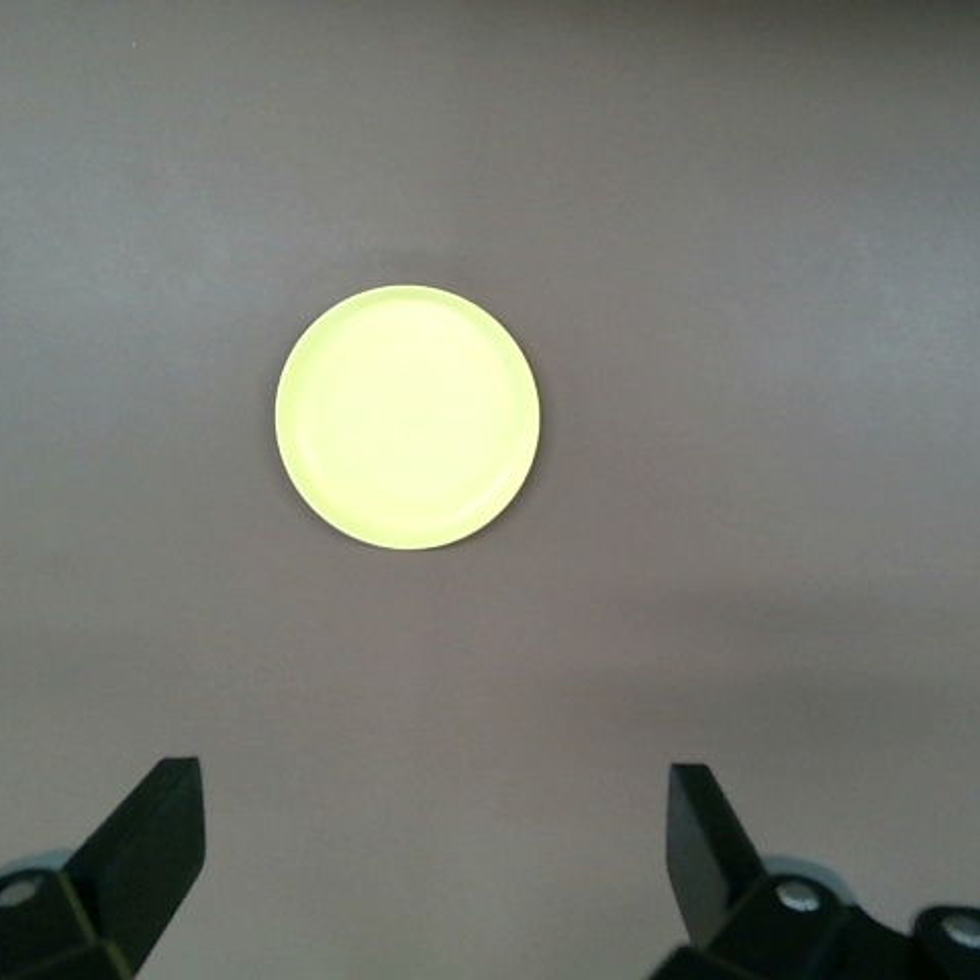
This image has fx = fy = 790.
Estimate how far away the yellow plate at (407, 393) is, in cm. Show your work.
Actual span ≈ 18.6 cm
Opposite edges: (274, 417), (537, 417)
Span in the image = 537 − 274 = 263 px
Depth = focal length × actual span ÷ span in the image = 790 × 18.6 ÷ 263 = 55.9 cm
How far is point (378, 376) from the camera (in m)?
0.564
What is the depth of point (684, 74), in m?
0.550
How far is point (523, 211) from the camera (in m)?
0.558
